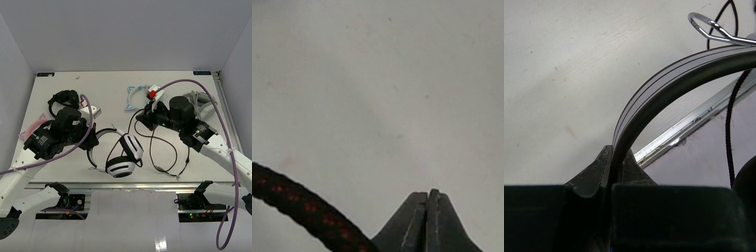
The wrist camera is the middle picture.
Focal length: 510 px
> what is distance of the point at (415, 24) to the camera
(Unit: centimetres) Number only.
49.6
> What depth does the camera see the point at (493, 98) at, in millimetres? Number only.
445
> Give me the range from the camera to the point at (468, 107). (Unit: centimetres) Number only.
44.7
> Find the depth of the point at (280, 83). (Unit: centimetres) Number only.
50.3
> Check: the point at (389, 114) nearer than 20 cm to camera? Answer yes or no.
no
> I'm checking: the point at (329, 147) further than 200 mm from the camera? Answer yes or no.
yes
